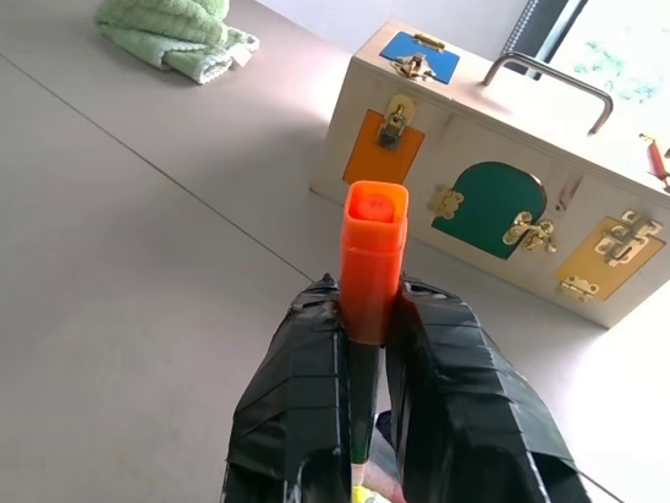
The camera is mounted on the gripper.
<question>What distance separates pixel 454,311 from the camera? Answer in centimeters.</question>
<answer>7.6 cm.</answer>
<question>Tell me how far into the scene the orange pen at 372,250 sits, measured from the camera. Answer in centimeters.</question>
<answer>8.3 cm.</answer>
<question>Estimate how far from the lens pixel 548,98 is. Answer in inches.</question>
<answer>15.5 in.</answer>
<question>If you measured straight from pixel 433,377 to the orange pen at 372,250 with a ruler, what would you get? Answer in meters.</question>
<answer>0.026 m.</answer>
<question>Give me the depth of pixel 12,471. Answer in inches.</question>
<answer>8.8 in.</answer>
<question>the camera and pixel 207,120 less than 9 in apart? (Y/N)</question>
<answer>N.</answer>
